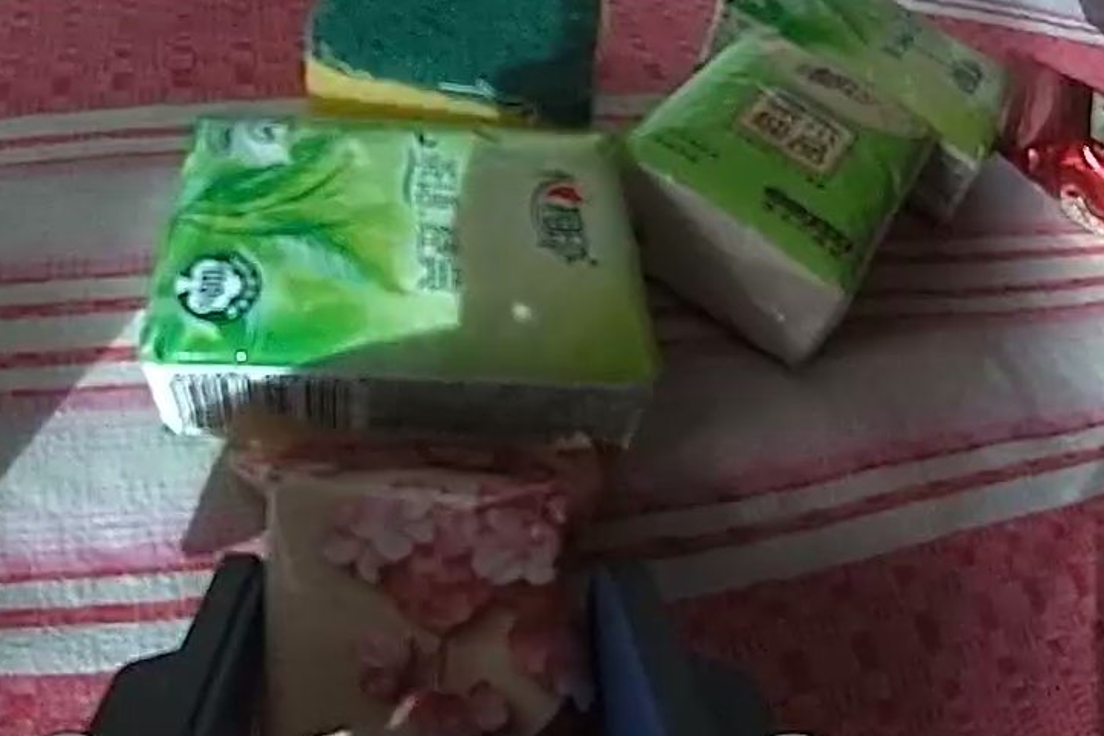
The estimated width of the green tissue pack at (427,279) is 7.0 cm.
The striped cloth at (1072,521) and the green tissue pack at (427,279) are 13.7 cm apart.
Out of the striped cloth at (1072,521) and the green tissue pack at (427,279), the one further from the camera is the striped cloth.
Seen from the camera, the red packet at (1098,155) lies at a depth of 19.5 cm.
